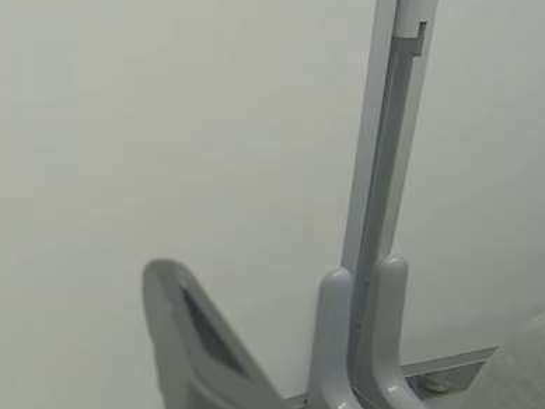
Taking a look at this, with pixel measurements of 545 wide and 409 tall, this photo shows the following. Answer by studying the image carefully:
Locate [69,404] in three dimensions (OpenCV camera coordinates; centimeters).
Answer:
(-19.9, 20.5, 67.3)

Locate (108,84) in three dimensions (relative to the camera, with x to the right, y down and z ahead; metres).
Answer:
(-0.137, -0.106, 0.588)

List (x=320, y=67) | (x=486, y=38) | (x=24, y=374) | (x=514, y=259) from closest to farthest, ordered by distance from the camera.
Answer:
(x=24, y=374)
(x=320, y=67)
(x=486, y=38)
(x=514, y=259)

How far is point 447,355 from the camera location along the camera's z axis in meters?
1.01

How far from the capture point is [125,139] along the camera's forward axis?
614mm

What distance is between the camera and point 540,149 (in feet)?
3.12

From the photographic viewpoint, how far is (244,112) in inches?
26.86

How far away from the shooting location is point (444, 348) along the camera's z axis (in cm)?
99.8

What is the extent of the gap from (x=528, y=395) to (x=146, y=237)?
32.6cm

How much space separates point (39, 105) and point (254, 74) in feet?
0.69

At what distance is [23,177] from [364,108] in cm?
36.8

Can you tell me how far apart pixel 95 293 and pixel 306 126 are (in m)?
0.27

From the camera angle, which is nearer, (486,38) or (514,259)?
(486,38)

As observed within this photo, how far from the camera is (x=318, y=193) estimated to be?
774 mm

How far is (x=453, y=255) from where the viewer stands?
93.4 centimetres

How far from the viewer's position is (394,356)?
0.92 meters

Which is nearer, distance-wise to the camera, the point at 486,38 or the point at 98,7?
the point at 98,7

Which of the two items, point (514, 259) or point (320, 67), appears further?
point (514, 259)

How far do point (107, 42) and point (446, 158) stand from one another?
44.0cm

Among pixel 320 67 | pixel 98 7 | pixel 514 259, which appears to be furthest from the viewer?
pixel 514 259

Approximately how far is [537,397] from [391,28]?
378mm

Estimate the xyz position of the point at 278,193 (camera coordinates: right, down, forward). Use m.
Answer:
(0.004, -0.011, 0.741)

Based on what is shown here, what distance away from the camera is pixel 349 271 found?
0.84 metres
